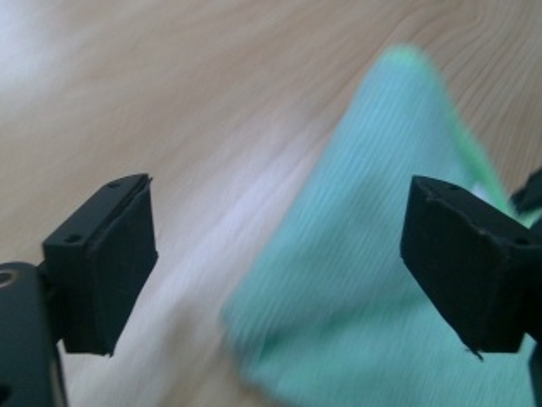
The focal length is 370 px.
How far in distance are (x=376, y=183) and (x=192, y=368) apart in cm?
11.3

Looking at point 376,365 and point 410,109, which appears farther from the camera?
point 410,109

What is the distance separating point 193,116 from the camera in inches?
7.44

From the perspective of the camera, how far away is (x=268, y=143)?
0.19 metres

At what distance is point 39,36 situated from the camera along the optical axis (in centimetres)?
20.1

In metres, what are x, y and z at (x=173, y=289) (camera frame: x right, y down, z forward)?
(-0.039, 0.035, 0.147)

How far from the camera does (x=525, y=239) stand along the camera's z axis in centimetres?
7.4

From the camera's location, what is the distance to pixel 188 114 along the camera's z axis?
0.19m

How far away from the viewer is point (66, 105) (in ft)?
0.60

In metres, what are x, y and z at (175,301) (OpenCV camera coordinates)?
(-0.038, 0.039, 0.145)

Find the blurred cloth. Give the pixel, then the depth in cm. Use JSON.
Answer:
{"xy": [371, 280], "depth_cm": 15.5}

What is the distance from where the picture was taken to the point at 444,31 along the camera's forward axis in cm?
25.0

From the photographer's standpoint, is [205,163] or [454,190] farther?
[205,163]

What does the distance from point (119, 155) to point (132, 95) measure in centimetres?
3.8

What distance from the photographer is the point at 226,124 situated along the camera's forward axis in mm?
189

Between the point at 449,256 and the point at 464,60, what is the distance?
200 millimetres

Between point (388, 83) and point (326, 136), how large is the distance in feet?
0.16

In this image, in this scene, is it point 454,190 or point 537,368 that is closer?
point 537,368
